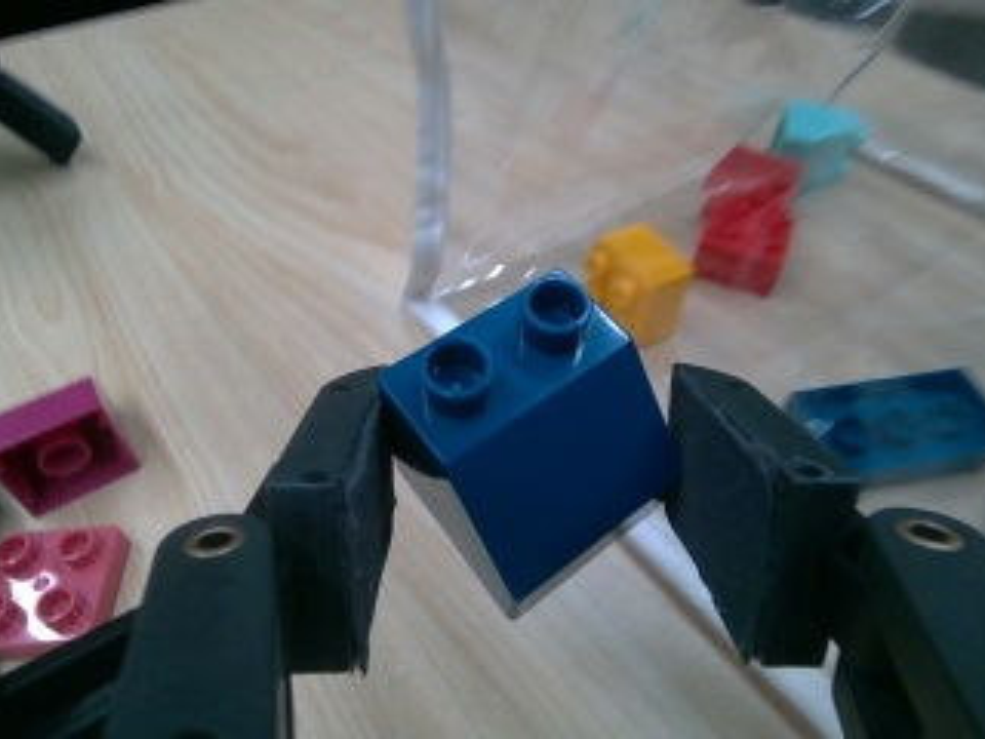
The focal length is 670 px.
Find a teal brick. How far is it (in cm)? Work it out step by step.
Location: (820, 137)
Opposite edges: (795, 99), (841, 176)
Size in pixels = √((841 − 795)² + (176 − 99)²) = 90 px
Real size ≈ 4.1 cm
Depth = focal length × real size / size in pixels = 670 × 4.1 / 90 = 30.5 cm
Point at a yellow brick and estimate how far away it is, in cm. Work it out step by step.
Location: (638, 278)
Opposite edges: (599, 237), (679, 318)
Size in pixels = √((679 − 599)² + (318 − 237)²) = 114 px
Real size ≈ 4.0 cm
Depth = focal length × real size / size in pixels = 670 × 4.0 / 114 = 23.5 cm
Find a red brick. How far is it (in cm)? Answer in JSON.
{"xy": [749, 217], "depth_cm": 26.6}
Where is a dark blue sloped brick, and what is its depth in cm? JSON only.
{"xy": [524, 423], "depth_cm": 8.4}
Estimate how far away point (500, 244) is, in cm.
28.0
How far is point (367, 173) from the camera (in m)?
0.317
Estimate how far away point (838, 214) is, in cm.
29.8
